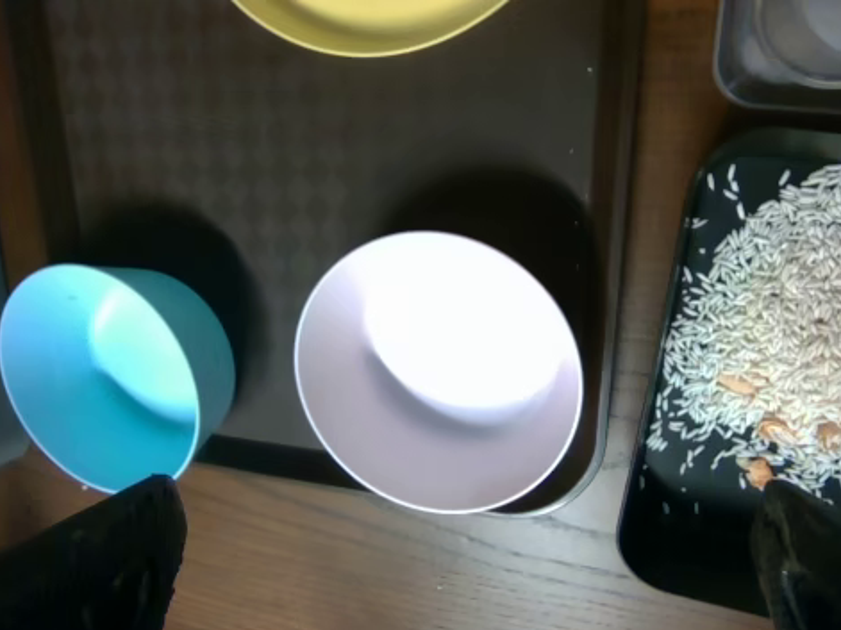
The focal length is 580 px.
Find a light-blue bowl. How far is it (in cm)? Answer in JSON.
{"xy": [115, 350], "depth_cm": 32.9}
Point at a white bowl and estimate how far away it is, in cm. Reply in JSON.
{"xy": [440, 359], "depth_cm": 27.4}
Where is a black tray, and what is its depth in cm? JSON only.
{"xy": [686, 552], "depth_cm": 26.2}
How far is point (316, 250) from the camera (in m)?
0.28
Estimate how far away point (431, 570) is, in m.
0.32
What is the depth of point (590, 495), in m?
0.28
